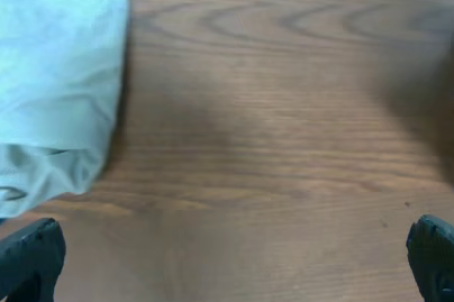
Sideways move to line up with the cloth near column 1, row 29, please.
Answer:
Left: 222 millimetres
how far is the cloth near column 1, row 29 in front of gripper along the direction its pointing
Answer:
265 millimetres
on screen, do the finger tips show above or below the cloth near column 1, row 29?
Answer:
Below
